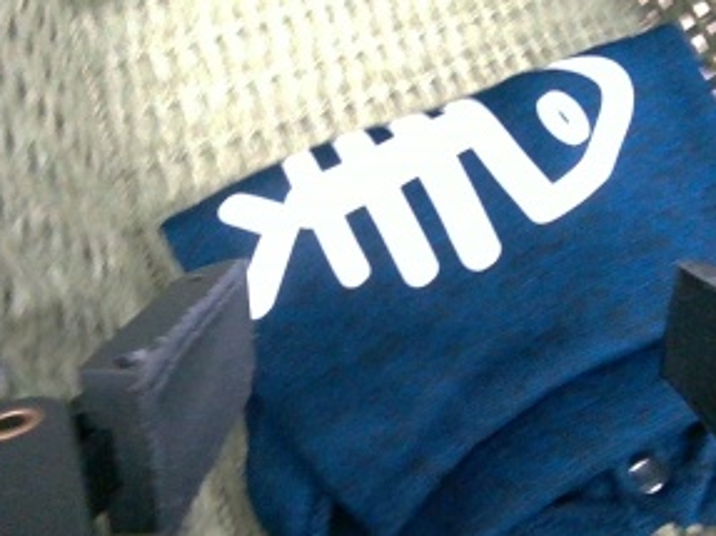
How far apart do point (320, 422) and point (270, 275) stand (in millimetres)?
55

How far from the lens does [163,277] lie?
0.735 feet

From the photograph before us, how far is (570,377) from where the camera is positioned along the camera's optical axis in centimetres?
17.7

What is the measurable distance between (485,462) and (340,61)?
182mm

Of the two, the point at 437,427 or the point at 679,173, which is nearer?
the point at 437,427

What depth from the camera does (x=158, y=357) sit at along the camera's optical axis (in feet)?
0.23

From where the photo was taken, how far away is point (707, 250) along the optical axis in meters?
0.19

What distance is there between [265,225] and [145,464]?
0.464ft

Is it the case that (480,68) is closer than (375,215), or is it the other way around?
(375,215)

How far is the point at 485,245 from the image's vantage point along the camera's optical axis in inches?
7.74

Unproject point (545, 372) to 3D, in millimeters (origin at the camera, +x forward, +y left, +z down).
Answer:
(178, -63, 35)

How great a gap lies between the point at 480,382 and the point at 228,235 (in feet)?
0.34

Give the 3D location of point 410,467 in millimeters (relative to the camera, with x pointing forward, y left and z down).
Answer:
(175, -17, 65)

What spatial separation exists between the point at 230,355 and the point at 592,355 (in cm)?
13.3

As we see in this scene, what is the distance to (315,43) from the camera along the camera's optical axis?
25.0 cm

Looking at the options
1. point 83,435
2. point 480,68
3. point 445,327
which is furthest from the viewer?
point 480,68

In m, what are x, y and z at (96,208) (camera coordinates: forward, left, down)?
(0.200, 0.092, -0.021)

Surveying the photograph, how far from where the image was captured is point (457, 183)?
0.20m

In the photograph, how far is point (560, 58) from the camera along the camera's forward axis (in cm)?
24.9

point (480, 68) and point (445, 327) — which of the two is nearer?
point (445, 327)

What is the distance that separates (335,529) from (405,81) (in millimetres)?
186

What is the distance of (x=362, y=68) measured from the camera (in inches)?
9.73

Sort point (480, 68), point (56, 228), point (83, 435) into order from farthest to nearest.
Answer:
point (480, 68)
point (56, 228)
point (83, 435)
